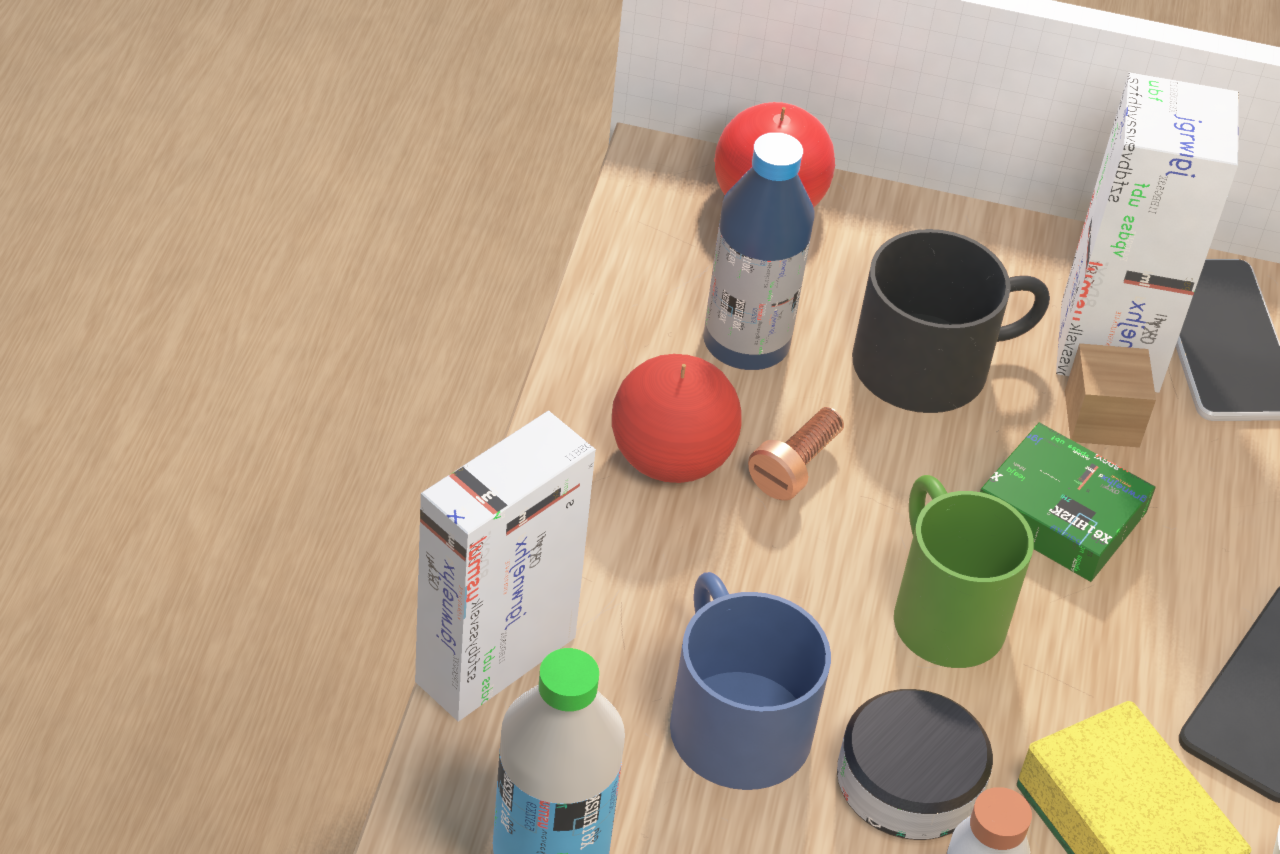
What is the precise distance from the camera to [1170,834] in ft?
4.515

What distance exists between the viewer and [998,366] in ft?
5.469

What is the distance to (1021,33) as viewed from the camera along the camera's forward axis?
171.1cm

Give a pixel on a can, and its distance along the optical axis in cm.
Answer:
[913, 763], 140.0 cm

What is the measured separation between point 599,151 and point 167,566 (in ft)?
2.459

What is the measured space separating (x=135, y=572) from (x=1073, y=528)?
1.112 meters

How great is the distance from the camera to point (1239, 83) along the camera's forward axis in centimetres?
170.0

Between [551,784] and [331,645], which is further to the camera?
[331,645]

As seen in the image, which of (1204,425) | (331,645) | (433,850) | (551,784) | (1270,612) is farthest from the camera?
(331,645)

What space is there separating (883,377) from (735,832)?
357mm

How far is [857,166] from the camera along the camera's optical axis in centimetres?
182.7

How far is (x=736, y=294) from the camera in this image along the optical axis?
62.96 inches

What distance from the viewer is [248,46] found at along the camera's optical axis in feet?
9.494

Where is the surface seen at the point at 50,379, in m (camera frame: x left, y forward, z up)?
(0.594, 2.519, 0.048)

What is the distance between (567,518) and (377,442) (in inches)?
44.77

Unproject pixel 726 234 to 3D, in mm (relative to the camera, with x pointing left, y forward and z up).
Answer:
(-55, 1576, 121)

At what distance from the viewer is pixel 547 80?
2898 millimetres

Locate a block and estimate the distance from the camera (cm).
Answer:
(1109, 395), 159.3 cm

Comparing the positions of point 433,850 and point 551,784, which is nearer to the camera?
point 551,784
